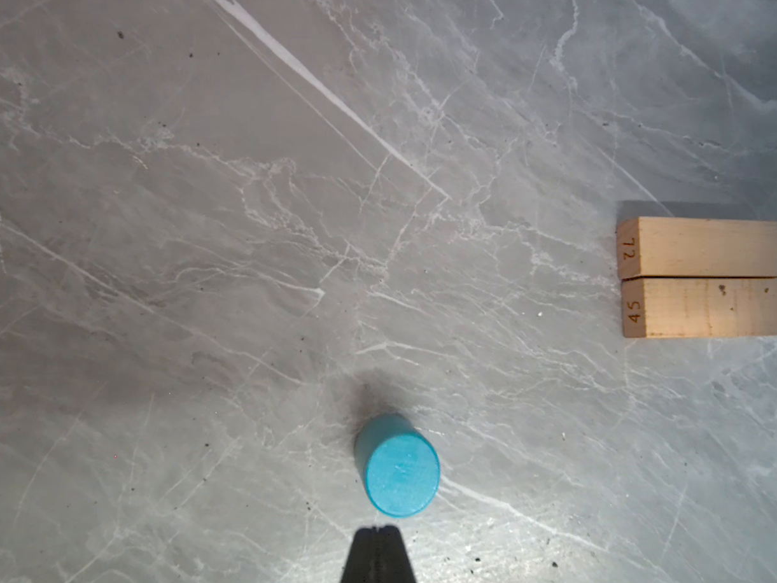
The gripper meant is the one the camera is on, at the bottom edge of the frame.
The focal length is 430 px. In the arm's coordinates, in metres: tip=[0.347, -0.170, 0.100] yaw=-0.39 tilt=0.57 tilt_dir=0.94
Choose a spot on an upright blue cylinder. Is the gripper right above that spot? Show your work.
Upright blue cylinder: pixel (400, 468)
Where the gripper would land: (342, 456)
Error right in the picture ~ 0.019 m
Error up in the picture ~ 0.002 m
Picture right, in the arm's axes = (cos(yaw), sin(yaw)) = (cos(-0.39), sin(-0.39)) = (0.925, -0.380)
Picture up, in the arm's axes = (-sin(yaw), cos(yaw)) = (0.380, 0.925)
Move = error right * picture right + error up * picture up = 0.019 * (0.925, -0.380) + 0.002 * (0.380, 0.925) = (0.018, -0.005) m
Goal = tip + move = (0.347, -0.170) + (0.018, -0.005) = (0.365, -0.175) m
Distance to move = sqrt(0.018**2 + (-0.005)**2) = 0.019 m
Lined up (within 0.02 m)? 0.019 < 0.02, so yes
